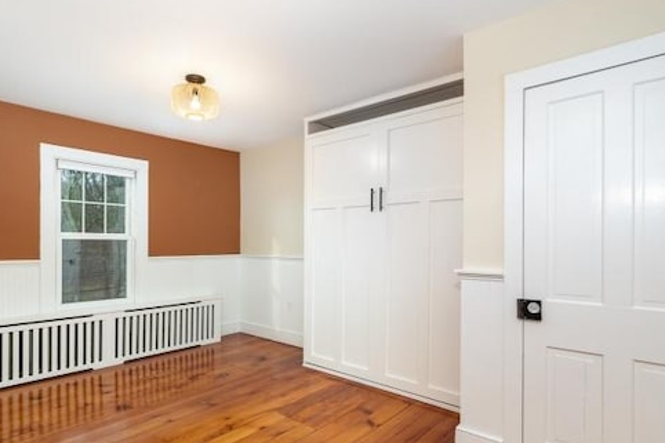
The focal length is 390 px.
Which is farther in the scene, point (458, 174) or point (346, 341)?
point (346, 341)

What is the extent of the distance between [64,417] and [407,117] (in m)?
3.36

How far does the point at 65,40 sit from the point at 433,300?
9.84 feet

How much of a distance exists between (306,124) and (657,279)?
9.63 ft

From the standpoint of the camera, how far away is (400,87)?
127 inches

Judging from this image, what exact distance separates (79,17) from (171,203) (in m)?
2.57

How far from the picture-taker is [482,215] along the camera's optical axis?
229 cm

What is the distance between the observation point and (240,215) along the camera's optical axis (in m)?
5.25

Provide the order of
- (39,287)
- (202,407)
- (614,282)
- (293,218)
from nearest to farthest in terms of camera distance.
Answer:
(614,282), (202,407), (39,287), (293,218)

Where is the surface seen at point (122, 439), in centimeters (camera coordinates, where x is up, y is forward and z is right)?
(-137, 230, -132)

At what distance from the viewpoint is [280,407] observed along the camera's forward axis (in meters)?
2.82

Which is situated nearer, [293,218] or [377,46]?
[377,46]

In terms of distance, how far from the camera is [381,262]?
3.28 m

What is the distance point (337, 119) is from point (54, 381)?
355 cm

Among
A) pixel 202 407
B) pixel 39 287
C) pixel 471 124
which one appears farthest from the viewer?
pixel 39 287

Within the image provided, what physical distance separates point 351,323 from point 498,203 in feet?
5.84

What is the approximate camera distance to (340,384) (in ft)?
11.0

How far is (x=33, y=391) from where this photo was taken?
302 centimetres

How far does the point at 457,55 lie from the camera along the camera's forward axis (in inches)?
106

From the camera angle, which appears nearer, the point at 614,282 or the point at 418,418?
the point at 614,282

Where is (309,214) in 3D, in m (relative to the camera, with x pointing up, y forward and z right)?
(0.06, 3.79, -0.23)

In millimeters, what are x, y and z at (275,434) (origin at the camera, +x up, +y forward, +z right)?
(-1376, 2422, -373)

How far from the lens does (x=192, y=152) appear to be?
185 inches
